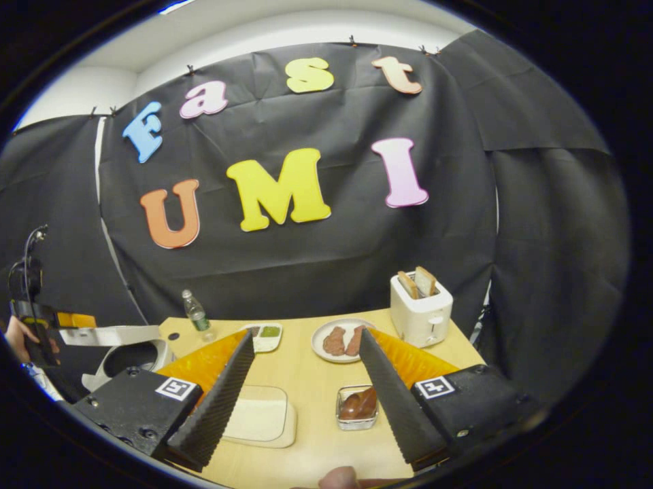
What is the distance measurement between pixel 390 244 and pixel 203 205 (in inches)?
30.32

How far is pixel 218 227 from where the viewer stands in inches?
31.75

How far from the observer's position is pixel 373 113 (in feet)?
2.411

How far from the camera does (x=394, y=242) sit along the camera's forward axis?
2.738 feet

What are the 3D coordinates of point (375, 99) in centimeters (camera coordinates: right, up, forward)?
(22.7, 69.4, 71.9)

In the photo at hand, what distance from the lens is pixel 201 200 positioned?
0.779m

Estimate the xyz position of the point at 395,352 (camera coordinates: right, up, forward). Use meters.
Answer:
(0.042, -0.071, 0.110)

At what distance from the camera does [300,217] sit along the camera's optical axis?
82.0cm

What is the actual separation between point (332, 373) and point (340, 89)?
3.803 feet

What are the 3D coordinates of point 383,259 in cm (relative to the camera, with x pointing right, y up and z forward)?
(22.5, -6.4, 84.7)

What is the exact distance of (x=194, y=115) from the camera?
2.275 feet

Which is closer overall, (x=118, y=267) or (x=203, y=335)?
(x=203, y=335)

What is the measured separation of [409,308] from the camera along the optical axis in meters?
0.489

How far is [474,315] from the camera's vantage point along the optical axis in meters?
0.888

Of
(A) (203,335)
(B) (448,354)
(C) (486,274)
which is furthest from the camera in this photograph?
(C) (486,274)

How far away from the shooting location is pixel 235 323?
756 millimetres

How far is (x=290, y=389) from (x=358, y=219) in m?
0.679

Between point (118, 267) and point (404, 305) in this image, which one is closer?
point (404, 305)

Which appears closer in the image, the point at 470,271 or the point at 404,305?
the point at 404,305

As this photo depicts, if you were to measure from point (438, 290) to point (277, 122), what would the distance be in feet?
2.867

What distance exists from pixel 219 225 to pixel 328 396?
0.780m

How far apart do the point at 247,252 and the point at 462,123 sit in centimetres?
118.1

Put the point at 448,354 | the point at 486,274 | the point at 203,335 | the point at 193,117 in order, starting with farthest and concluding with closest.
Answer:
the point at 486,274
the point at 193,117
the point at 203,335
the point at 448,354
